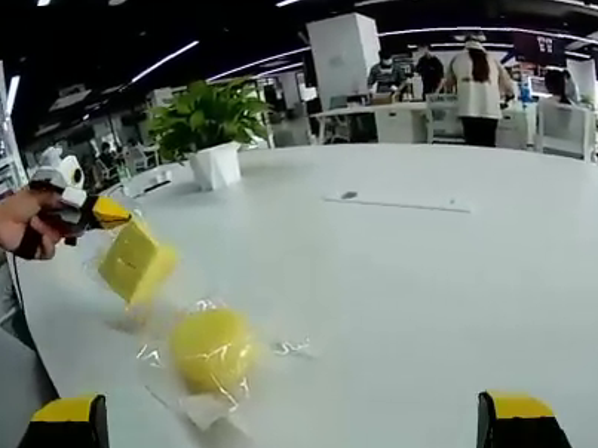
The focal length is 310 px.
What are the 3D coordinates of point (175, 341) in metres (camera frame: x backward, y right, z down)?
(-0.254, -0.112, 0.105)

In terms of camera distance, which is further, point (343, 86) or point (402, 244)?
point (343, 86)

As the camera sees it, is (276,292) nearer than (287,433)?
No

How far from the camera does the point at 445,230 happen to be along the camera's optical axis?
16.98 inches

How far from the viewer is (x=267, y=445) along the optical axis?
18.3 centimetres

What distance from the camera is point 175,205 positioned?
849 millimetres

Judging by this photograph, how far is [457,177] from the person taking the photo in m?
0.649

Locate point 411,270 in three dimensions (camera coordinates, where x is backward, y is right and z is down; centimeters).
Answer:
(-35.8, 13.6, 5.4)

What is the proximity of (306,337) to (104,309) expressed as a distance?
0.323 metres

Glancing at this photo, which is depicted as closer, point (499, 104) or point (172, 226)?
point (172, 226)

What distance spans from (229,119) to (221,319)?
684mm

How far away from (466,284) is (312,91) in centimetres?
629.9

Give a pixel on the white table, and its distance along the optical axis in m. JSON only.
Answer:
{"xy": [454, 282], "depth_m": 0.318}

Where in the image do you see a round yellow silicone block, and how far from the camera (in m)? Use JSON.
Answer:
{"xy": [212, 346], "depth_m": 0.237}

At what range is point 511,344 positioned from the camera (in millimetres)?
218

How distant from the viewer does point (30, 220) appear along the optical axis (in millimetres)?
305

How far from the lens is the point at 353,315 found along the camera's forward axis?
1.002ft

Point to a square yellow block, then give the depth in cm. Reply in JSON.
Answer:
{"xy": [137, 261], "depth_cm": 32.3}

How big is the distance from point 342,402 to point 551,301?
249mm

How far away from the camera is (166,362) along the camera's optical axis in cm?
28.0

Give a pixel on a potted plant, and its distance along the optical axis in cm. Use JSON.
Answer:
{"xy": [209, 119], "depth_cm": 80.2}
